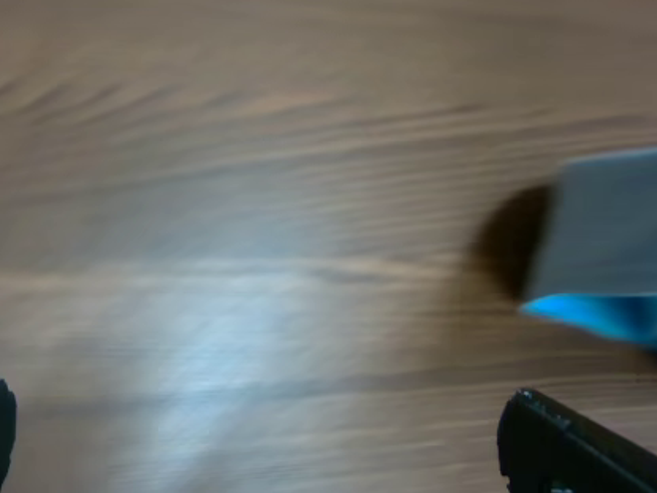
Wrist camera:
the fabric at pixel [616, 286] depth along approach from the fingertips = 7 in
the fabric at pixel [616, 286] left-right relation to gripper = Right
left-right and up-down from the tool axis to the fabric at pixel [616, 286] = 8 in right, 4 in down
